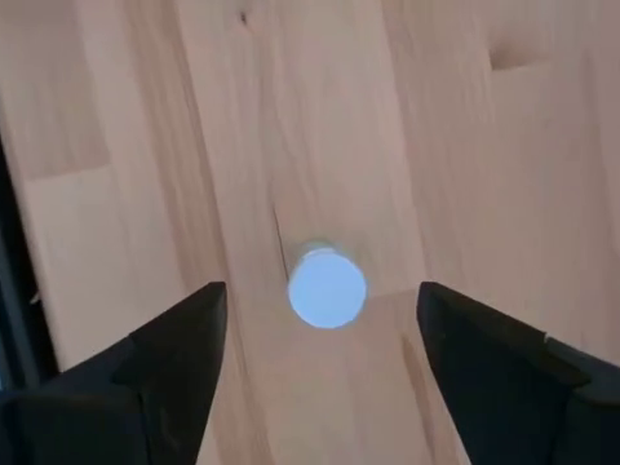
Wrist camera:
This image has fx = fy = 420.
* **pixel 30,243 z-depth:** 20 centimetres.
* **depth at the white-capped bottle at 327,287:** 14 centimetres.
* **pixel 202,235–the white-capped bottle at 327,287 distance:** 8 centimetres.
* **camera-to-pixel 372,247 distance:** 21 centimetres.
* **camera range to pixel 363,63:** 20 centimetres.
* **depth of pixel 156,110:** 20 centimetres.
